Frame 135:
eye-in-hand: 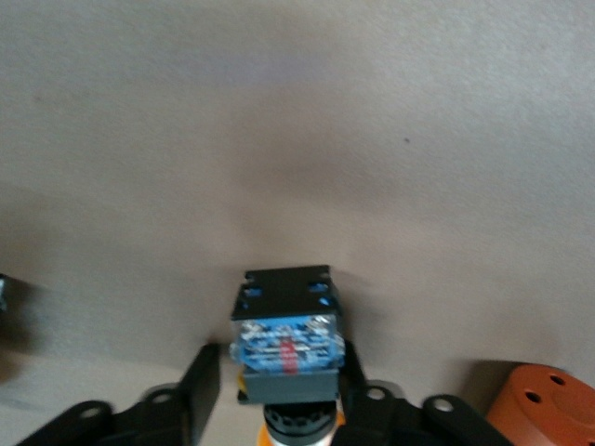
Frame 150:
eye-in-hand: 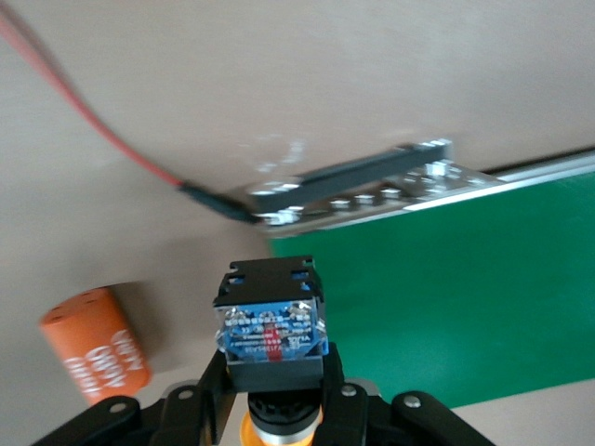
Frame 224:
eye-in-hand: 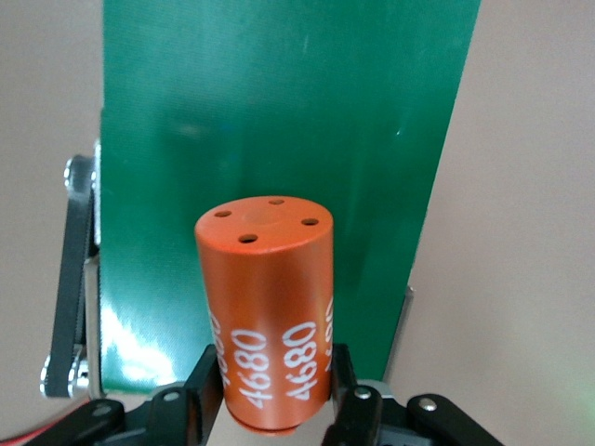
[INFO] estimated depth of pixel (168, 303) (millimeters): 173
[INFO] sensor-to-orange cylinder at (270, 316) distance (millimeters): 107
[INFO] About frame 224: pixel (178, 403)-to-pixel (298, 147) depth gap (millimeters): 46
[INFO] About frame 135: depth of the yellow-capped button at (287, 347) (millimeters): 117
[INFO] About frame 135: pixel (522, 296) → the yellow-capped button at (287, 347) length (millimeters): 94
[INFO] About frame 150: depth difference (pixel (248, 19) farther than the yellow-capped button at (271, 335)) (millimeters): 97
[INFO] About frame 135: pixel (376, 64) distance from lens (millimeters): 103
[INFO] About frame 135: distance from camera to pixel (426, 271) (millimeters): 134
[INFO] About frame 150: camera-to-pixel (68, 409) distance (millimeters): 312
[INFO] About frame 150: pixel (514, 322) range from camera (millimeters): 223
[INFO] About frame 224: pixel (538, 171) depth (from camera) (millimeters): 252
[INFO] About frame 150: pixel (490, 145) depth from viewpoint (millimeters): 256
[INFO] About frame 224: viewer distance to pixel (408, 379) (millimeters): 293
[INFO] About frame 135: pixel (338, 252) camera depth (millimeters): 131
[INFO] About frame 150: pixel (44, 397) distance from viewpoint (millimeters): 306
